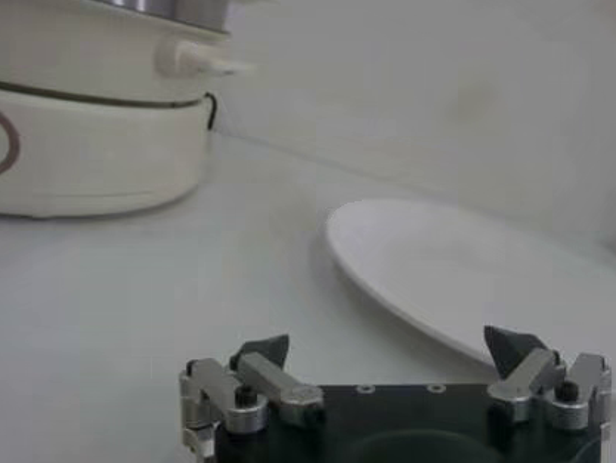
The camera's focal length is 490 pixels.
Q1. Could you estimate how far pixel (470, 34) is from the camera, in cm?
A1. 63.8 cm

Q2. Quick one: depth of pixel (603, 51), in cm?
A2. 61.0 cm

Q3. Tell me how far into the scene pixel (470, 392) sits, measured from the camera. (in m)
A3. 0.157 m

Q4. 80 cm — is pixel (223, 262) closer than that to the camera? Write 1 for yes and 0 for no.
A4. 1

